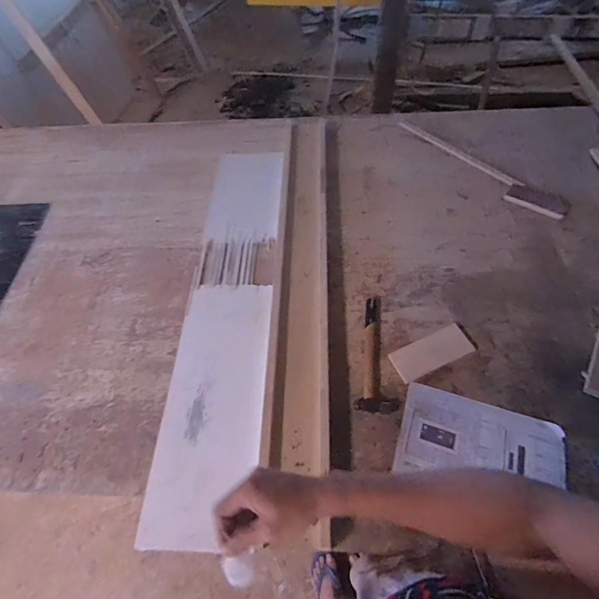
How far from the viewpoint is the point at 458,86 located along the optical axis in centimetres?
226.9

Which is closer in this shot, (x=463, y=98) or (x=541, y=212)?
(x=541, y=212)

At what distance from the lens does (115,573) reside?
1.35 metres

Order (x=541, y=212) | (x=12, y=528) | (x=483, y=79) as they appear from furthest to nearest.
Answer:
(x=483, y=79) → (x=12, y=528) → (x=541, y=212)

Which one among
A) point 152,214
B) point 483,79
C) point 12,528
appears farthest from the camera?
point 483,79

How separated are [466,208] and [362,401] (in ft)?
2.15

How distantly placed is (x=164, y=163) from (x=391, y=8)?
150.5 centimetres

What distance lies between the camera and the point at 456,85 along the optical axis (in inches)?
89.63

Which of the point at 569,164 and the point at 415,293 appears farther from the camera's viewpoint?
the point at 569,164

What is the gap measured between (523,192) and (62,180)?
4.834 ft

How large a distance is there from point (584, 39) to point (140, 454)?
9.570ft

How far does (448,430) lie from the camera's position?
723mm

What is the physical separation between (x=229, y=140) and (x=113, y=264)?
0.59 metres

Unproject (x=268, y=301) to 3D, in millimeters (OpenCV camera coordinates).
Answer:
(-76, 4, 899)

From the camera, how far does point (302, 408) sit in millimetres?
745

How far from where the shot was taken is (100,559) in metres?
1.38

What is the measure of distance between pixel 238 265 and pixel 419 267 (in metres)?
0.48

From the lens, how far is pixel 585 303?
85.8 cm

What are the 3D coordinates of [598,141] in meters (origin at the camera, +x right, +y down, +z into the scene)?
(0.927, -0.492, 1.125)

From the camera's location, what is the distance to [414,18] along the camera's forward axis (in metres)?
2.02

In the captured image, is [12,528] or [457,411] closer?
[457,411]

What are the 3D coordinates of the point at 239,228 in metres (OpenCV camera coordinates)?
(-0.172, -0.203, 1.043)

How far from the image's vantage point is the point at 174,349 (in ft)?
2.84
